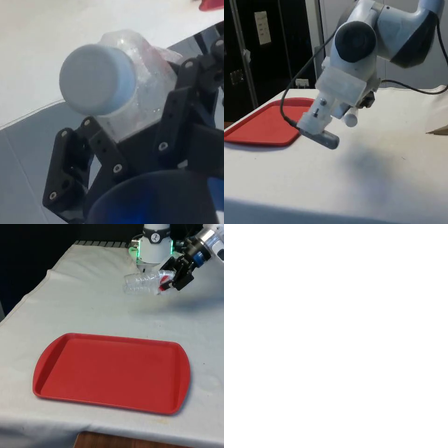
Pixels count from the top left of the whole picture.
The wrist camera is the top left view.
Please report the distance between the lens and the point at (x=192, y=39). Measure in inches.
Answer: 54.5
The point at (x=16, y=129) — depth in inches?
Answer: 50.9
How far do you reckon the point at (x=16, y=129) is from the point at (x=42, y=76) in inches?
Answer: 32.2
